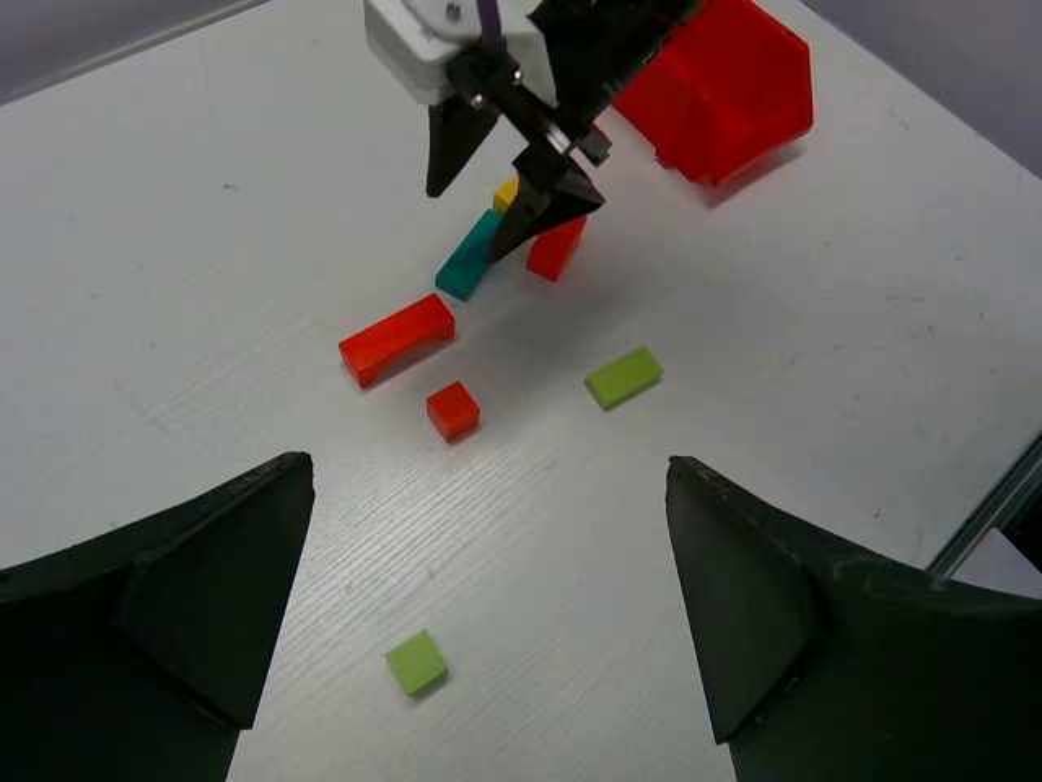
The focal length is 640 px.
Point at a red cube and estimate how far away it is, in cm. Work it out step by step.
Pixel: (453, 411)
Edge pixels: (440, 391), (468, 433)
Span in pixels = sqrt((468 - 440)^2 + (433 - 391)^2) = 50 px
True span: about 3.4 cm
Depth = focal length * true span / span in pixels = 640 * 3.4 / 50 = 43.5 cm
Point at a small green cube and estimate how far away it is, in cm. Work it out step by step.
Pixel: (415, 660)
Edge pixels: (404, 642), (432, 688)
Span in pixels = sqrt((432 - 404)^2 + (688 - 642)^2) = 54 px
True span: about 2.8 cm
Depth = focal length * true span / span in pixels = 640 * 2.8 / 54 = 33.2 cm
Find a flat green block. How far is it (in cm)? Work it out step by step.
Pixel: (624, 377)
Edge pixels: (591, 397), (656, 360)
Span in pixels = sqrt((656 - 591)^2 + (397 - 360)^2) = 75 px
True span: about 5.4 cm
Depth = focal length * true span / span in pixels = 640 * 5.4 / 75 = 46.1 cm
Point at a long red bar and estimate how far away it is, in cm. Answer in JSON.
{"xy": [394, 341], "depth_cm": 41.8}
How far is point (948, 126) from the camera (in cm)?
59.9
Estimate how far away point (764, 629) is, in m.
0.09
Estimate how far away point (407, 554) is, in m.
0.39
